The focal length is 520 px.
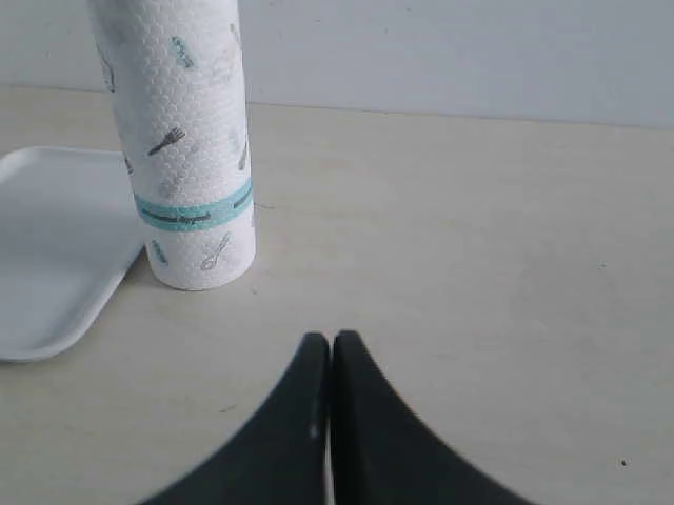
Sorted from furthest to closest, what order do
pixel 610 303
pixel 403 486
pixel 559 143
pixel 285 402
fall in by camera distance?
pixel 559 143 > pixel 610 303 > pixel 285 402 > pixel 403 486

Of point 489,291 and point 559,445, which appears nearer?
point 559,445

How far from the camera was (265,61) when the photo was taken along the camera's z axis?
65.2cm

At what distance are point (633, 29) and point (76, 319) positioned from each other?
608 mm

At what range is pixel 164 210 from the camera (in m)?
0.345

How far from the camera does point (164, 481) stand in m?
0.268

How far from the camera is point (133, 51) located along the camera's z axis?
0.279 metres

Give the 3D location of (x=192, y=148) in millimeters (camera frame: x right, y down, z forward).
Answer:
(-88, -50, 319)

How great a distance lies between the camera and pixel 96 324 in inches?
14.05

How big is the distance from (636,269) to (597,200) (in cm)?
10.4

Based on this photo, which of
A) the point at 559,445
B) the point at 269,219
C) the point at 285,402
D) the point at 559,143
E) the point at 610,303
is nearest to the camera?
the point at 285,402

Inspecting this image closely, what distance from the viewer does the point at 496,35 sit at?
0.591 meters

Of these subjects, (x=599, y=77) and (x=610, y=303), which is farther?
(x=599, y=77)

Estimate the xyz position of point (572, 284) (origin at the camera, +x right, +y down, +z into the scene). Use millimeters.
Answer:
(180, 42, 397)

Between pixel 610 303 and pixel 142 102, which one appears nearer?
pixel 142 102

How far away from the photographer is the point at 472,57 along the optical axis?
2.001ft

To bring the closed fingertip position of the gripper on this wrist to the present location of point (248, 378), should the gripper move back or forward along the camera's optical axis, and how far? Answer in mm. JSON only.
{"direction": "forward", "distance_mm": 201}

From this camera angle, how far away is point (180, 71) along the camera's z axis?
0.944 feet

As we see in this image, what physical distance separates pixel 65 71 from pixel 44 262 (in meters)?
0.403

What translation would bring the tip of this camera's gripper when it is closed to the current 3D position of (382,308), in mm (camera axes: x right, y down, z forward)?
(34, 25, 252)

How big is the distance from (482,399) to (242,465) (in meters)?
0.272

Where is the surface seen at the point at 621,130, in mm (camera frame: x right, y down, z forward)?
(343, -119, 628)

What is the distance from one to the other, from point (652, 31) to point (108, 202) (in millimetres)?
587

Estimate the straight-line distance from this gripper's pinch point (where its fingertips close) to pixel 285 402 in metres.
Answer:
0.036

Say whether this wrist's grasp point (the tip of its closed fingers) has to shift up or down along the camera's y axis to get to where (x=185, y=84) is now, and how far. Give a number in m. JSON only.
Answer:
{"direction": "up", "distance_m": 0.114}

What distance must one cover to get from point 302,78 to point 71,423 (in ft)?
1.586

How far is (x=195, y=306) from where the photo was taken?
0.371 meters
